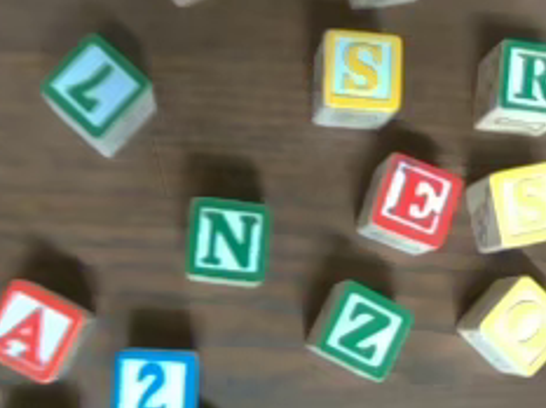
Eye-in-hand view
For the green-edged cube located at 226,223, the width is 30 mm.
